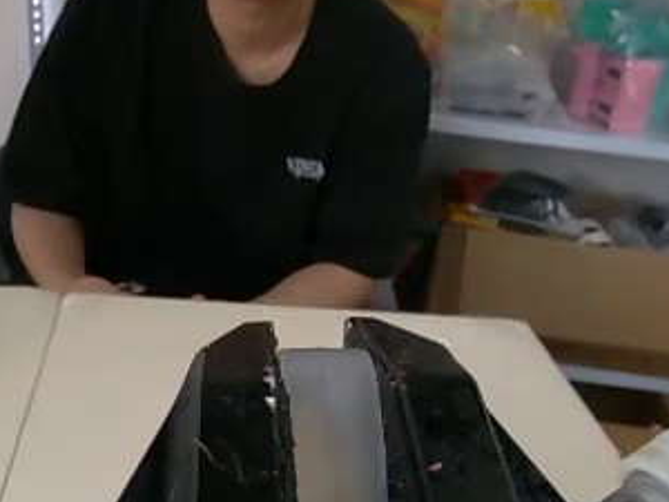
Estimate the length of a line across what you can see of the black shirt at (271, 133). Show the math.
Actual size ~ 45.2 cm
Opposite edges: (20, 104), (419, 150)
Apparent size = sqrt((419 - 20)**2 + (150 - 104)**2) = 402 px
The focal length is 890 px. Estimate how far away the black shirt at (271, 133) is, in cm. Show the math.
Depth = focal length * actual size / apparent size = 890 * 45.2 / 402 = 100.1 cm
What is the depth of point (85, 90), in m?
0.964
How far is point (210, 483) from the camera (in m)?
0.069
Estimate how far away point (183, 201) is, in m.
1.009
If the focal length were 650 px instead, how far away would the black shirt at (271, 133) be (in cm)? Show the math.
Depth = focal length * actual size / apparent size = 650 * 45.2 / 402 = 73.1 cm
